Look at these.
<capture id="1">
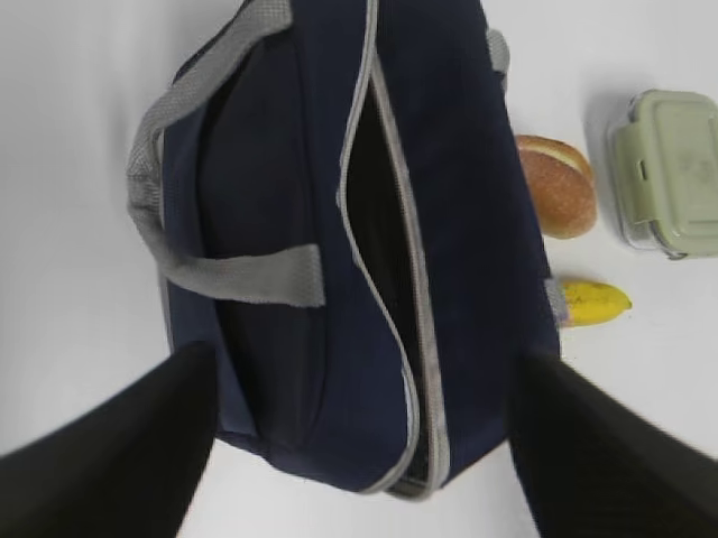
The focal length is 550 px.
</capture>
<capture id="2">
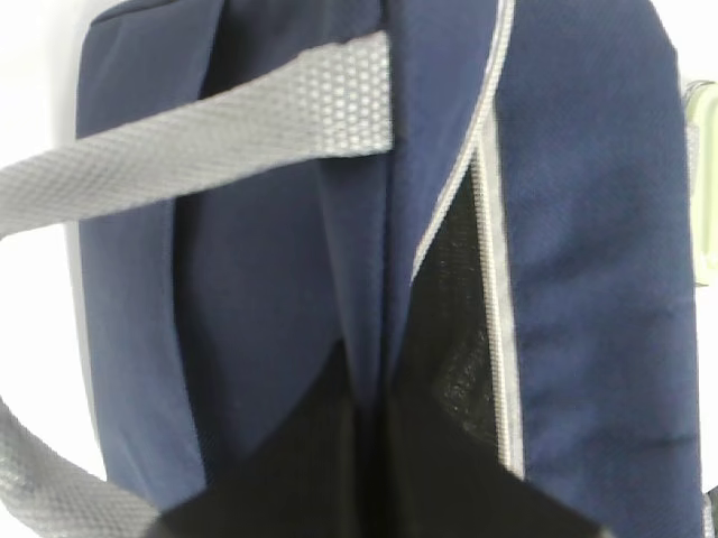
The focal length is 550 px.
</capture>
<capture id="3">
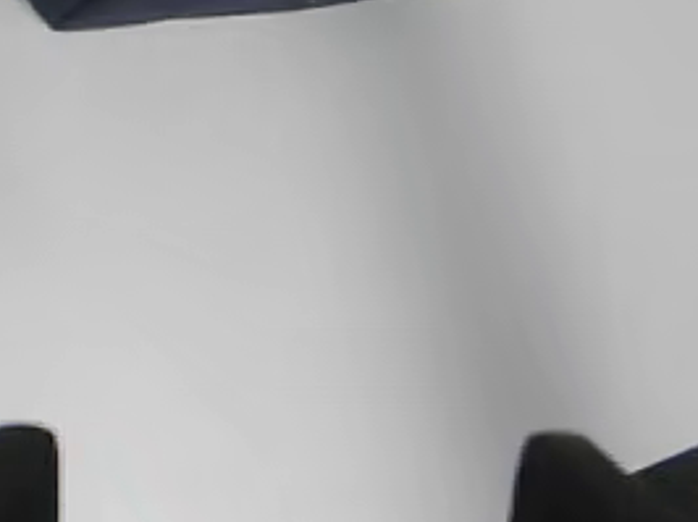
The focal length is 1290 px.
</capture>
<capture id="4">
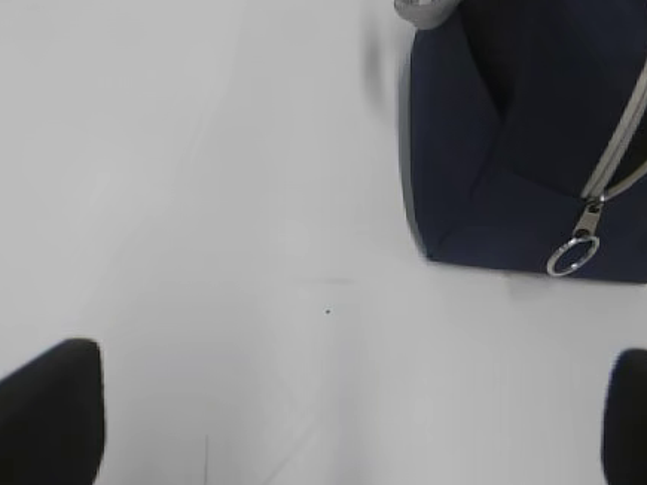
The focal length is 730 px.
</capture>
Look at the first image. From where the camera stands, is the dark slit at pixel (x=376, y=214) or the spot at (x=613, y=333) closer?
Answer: the dark slit at pixel (x=376, y=214)
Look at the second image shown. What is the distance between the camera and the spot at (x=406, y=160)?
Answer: 8.4 centimetres
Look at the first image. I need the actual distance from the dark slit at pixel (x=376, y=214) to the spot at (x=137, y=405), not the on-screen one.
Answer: 9.8 centimetres
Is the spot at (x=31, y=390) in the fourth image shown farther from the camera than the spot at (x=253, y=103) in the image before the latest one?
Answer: no
